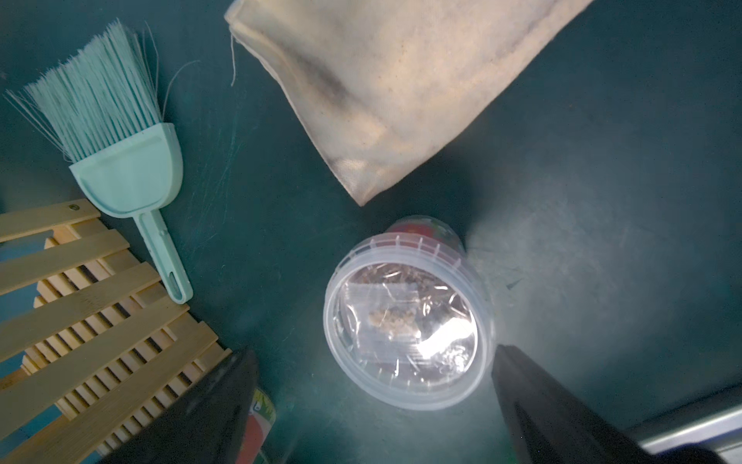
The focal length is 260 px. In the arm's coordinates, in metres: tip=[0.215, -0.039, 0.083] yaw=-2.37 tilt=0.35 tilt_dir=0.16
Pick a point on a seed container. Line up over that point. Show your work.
Seed container: at (405, 321)
Where the gripper would land: (386, 329)
Error right in the image ≈ 0.008 m
Error up in the image ≈ 0.006 m
Image right, in the arm's axes = (cos(yaw), sin(yaw)) = (cos(-2.37), sin(-2.37)) = (-0.717, -0.697)
Image up, in the arm's axes = (-sin(yaw), cos(yaw)) = (0.697, -0.717)
Move = error right × image right + error up × image up = 0.008 × (-0.717, -0.697) + 0.006 × (0.697, -0.717) = (-0.002, -0.010) m
Target = tip + move = (0.215, -0.039) + (-0.002, -0.010) = (0.213, -0.049) m
Distance to move = √((-0.002)² + (-0.010)²) = 0.010 m
Lined up before the move (within 0.02 m)? 0.010 < 0.02, so yes
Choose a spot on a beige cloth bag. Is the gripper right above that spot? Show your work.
Beige cloth bag: at (401, 99)
Where the gripper would land: (386, 329)
Error right in the image ≈ -0.006 m (measured in the arm's xy plane; from this camera angle, the point appears right of the landing spot)
Error up in the image ≈ 0.093 m
Image right, in the arm's axes = (cos(yaw), sin(yaw)) = (cos(-2.37), sin(-2.37)) = (-0.717, -0.697)
Image up, in the arm's axes = (-sin(yaw), cos(yaw)) = (0.697, -0.717)
Move = error right × image right + error up × image up = -0.006 × (-0.717, -0.697) + 0.093 × (0.697, -0.717) = (0.069, -0.062) m
Target = tip + move = (0.215, -0.039) + (0.069, -0.062) = (0.284, -0.101) m
Distance to move = √(0.069² + (-0.062)²) = 0.093 m
Lined up (within 0.02 m)? 0.093 ≥ 0.02, so no
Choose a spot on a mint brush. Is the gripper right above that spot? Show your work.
Mint brush: at (124, 160)
Where the gripper would land: (386, 329)
Error right in the image ≈ -0.232 m
Error up in the image ≈ 0.058 m
Image right, in the arm's axes = (cos(yaw), sin(yaw)) = (cos(-2.37), sin(-2.37)) = (-0.717, -0.697)
Image up, in the arm's axes = (-sin(yaw), cos(yaw)) = (0.697, -0.717)
Move = error right × image right + error up × image up = -0.232 × (-0.717, -0.697) + 0.058 × (0.697, -0.717) = (0.207, 0.120) m
Target = tip + move = (0.215, -0.039) + (0.207, 0.120) = (0.422, 0.081) m
Distance to move = √(0.207² + 0.120²) = 0.239 m
Lined up (within 0.02 m)? 0.239 ≥ 0.02, so no
